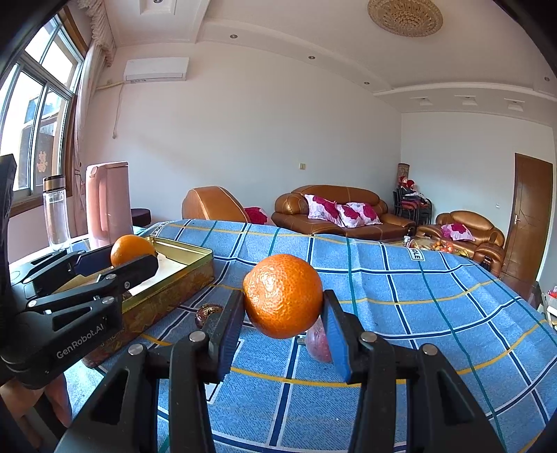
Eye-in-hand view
Q: How far back from the lens is the point at x=214, y=88? Use a full sentence.
A: The estimated depth of the point at x=214, y=88 from the camera is 6.8 feet.
Q: How far back from the lens is the point at x=190, y=143? Use a full sentence.
A: The estimated depth of the point at x=190, y=143 from the camera is 7.2 feet.
Q: How far back from the lens is the point at x=202, y=133? Use a full sentence.
A: The estimated depth of the point at x=202, y=133 from the camera is 7.3 feet.
Q: How far back from the lens is the point at x=320, y=163? Use a full sentence.
A: The estimated depth of the point at x=320, y=163 from the camera is 10.0 feet.
Q: How far back from the lens is the point at x=212, y=88? Use a full sentence.
A: The estimated depth of the point at x=212, y=88 from the camera is 6.8 feet.
Q: How far back from the lens is the point at x=361, y=294? Use a full sentence.
A: The estimated depth of the point at x=361, y=294 from the camera is 1.1 feet.
Q: Is it more than 0.3 feet from the camera to the point at x=142, y=368? (Y/N)
A: N
